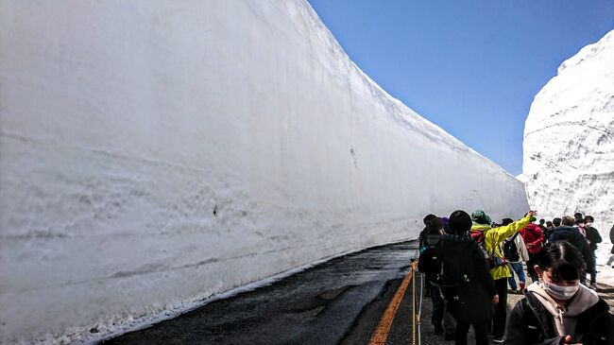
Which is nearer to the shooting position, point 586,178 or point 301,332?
point 301,332

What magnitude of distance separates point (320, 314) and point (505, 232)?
2.22m

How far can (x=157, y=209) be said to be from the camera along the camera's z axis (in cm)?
554

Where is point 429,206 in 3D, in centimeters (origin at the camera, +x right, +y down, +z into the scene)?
(760, 211, 2758)

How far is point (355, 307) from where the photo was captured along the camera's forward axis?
544 cm

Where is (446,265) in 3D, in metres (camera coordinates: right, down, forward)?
(1.04, 0.69, 3.30)

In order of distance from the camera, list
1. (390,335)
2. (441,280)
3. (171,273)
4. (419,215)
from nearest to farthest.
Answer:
1. (441,280)
2. (390,335)
3. (171,273)
4. (419,215)

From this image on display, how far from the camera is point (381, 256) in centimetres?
1254

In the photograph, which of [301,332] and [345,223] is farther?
[345,223]

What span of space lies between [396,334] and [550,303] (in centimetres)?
277

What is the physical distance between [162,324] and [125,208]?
1337 mm

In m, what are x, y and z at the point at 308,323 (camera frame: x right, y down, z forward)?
(0.01, 1.59, 4.66)

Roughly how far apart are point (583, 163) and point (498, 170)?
29905mm

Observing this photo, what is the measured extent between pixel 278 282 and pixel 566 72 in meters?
17.6

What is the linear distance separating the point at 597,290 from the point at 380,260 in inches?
198

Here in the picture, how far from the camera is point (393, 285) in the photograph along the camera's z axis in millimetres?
7102

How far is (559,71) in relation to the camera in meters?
21.2

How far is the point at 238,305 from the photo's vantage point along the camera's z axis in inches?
224

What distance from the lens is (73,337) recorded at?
408 centimetres

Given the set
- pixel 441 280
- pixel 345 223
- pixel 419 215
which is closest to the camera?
pixel 441 280

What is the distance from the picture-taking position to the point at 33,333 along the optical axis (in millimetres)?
3770

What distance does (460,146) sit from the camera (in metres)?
36.9
